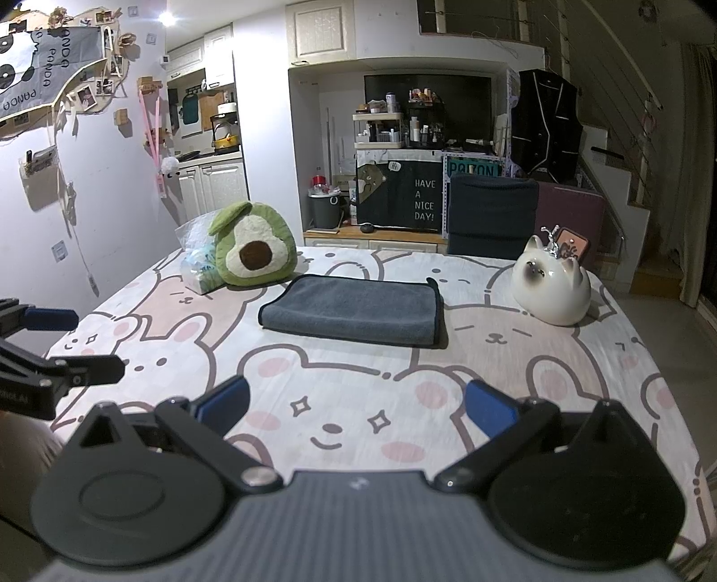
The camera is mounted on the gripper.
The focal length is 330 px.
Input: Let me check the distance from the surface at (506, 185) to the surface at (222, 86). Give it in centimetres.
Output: Approx. 225.2 cm.
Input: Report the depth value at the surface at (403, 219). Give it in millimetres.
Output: Approx. 2344 mm.
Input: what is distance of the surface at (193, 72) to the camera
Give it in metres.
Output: Approx. 2.045 m.
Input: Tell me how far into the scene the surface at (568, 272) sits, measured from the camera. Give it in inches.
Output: Approx. 19.1 in.
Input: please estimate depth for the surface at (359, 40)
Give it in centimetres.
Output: Approx. 163.1 cm.
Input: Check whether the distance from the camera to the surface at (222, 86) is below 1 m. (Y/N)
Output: N.
